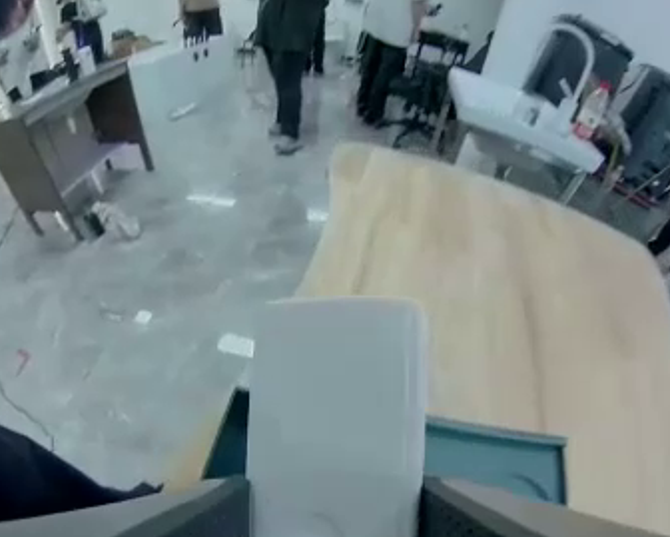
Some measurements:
> How much extra distance from the camera does point 138,306 have compared with point 519,224? Roughly is fine.
Roughly 0.67 meters farther from the camera.
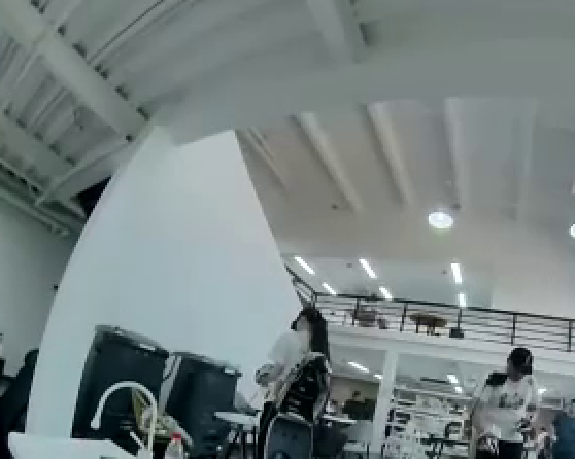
> How much extra distance from the camera does point 314,188 have compared with point 192,346? Roughly is fine.
Roughly 5.15 meters farther from the camera.
